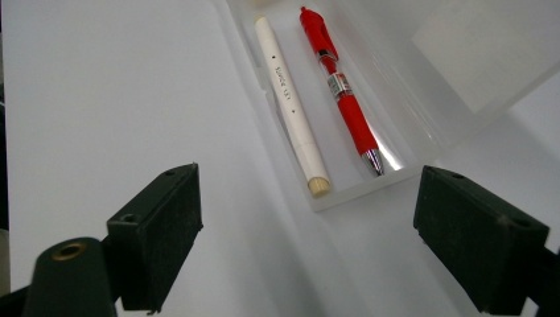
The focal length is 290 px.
How wide does the hand have to open to take the white pen located at (x=300, y=135) (centimetres)?
Answer:
1.3 cm.
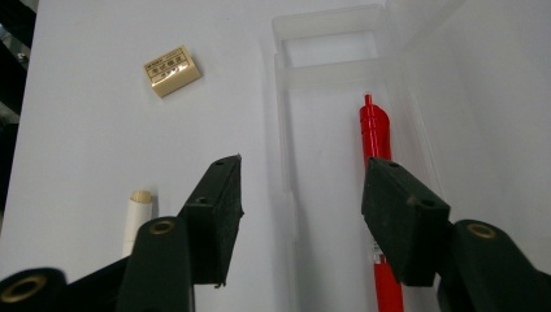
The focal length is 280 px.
How wide does the hand have to open to take the cream eraser located at (x=170, y=72) (centimetres)?
Answer:
3.0 cm.
